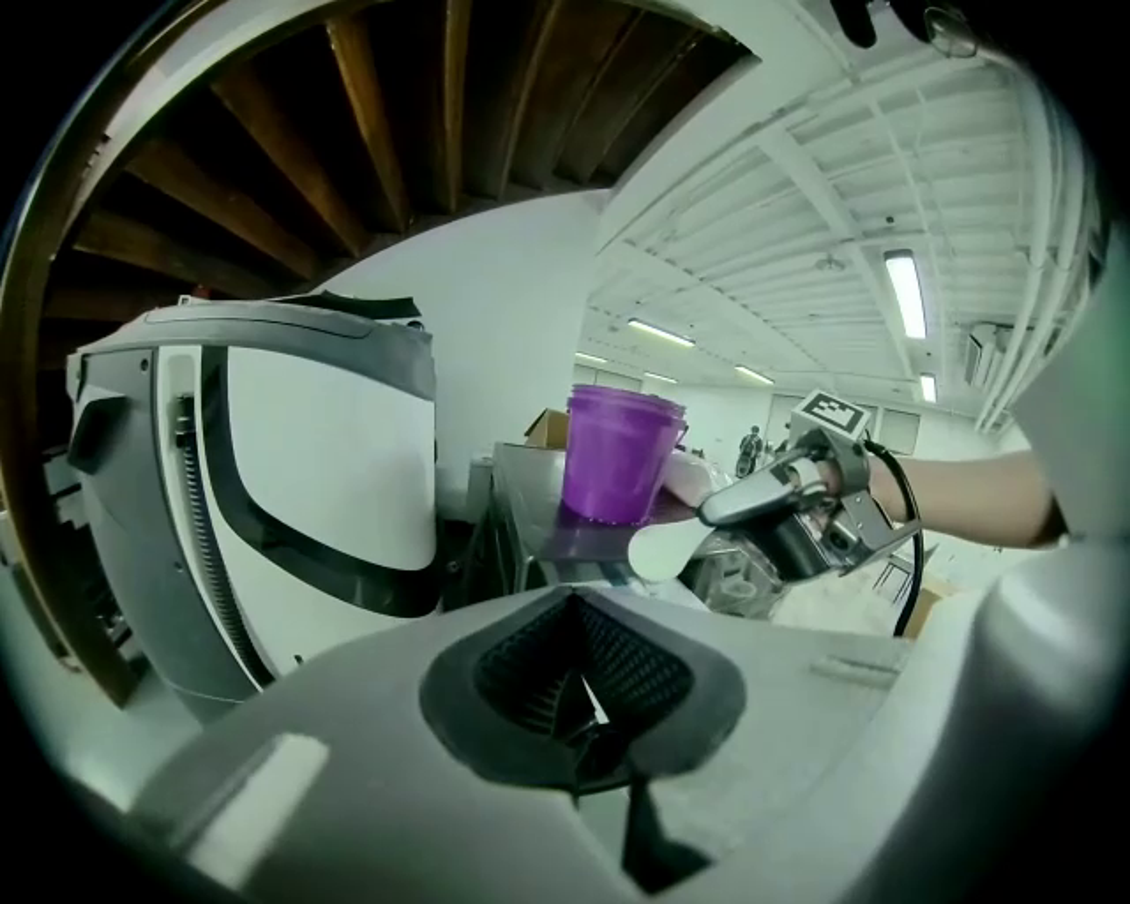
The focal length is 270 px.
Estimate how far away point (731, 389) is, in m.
5.202
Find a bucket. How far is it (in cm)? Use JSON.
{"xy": [625, 435], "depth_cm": 30.8}
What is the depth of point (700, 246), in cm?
179.7
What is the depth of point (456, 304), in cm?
127.1
